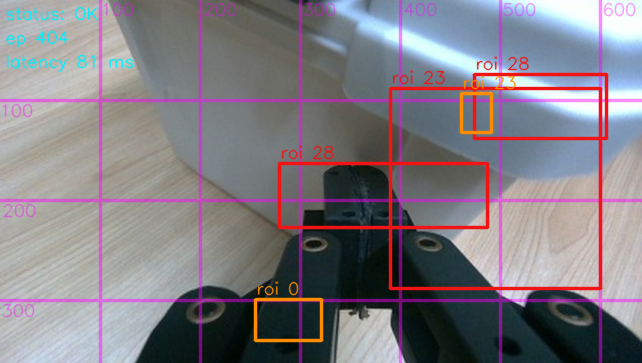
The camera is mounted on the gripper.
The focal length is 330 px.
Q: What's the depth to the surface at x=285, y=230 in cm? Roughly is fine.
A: 18
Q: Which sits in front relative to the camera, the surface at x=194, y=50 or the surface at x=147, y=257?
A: surface at x=194, y=50
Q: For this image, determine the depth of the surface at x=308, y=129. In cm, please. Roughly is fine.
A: 10
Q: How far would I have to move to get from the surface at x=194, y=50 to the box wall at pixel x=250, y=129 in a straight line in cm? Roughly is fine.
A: 3
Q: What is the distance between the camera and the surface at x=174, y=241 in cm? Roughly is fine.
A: 17
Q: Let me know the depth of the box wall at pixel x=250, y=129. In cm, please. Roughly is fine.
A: 13
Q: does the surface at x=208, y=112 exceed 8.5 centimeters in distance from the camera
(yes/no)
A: Yes
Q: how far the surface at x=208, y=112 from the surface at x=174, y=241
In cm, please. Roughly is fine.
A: 7
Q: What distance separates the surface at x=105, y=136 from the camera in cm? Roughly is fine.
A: 21
